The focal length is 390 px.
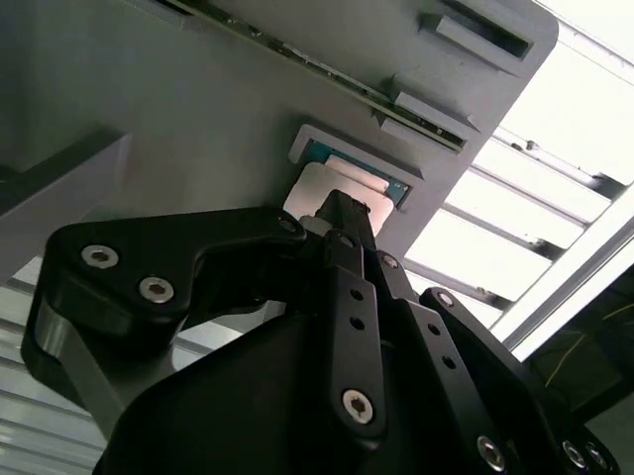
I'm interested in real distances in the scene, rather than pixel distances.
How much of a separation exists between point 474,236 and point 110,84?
0.599 feet

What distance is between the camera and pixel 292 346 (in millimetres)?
79

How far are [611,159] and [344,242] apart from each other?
0.467ft

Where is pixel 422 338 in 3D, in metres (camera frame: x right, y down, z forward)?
(0.024, 0.023, 0.087)

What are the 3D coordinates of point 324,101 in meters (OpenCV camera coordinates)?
(0.004, -0.056, 0.162)

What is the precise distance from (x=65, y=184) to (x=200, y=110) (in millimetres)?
60

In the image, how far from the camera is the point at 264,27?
0.149 m

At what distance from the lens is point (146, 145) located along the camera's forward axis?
6.95 inches

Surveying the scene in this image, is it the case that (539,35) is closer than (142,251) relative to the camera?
No

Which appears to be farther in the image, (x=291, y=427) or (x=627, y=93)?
(x=627, y=93)

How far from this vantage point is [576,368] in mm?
1395

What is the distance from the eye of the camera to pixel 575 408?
1.520 m

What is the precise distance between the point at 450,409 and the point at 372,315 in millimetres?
26

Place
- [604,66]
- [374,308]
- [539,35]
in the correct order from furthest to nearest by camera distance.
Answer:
[604,66] > [539,35] > [374,308]

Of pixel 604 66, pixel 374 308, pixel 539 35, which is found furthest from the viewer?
pixel 604 66

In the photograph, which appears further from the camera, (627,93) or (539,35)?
(627,93)

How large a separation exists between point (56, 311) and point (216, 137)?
11.8 cm

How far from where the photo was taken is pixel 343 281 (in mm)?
95

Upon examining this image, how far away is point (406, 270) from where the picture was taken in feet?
0.698

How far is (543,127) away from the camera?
17.0cm

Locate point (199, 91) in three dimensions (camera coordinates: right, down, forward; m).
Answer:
(-0.048, -0.060, 0.163)

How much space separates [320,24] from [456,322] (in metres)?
0.117

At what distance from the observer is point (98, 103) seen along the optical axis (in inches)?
6.60
